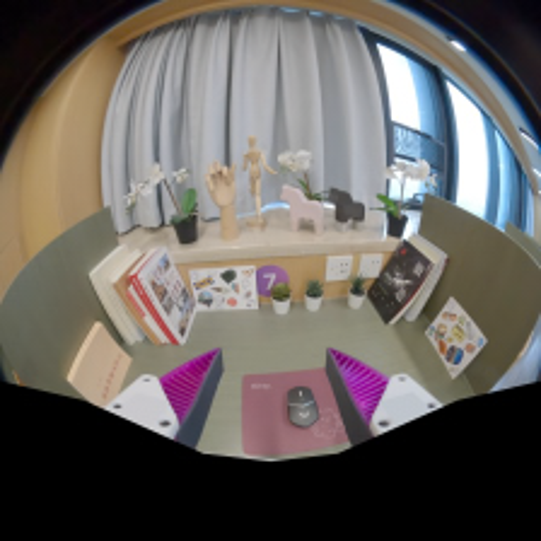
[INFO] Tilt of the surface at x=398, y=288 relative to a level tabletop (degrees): 65 degrees
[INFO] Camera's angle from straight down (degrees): 60 degrees
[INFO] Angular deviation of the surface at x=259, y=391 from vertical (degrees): 90 degrees
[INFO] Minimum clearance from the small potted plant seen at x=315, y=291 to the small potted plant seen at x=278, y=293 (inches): 2.3 inches
